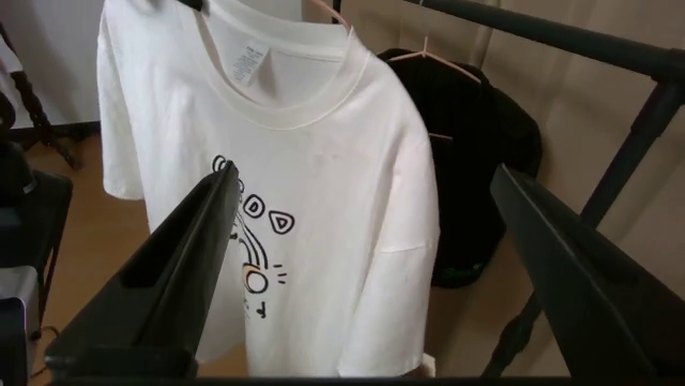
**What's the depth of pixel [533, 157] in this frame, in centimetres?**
Approx. 53.7 cm

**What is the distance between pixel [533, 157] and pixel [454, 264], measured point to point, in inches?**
Approx. 10.5 in

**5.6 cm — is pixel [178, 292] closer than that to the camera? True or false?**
False

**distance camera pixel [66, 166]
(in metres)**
Approx. 1.919 m

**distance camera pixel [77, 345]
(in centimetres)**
Approx. 7.1 cm

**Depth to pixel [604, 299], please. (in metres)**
Approx. 0.085 m

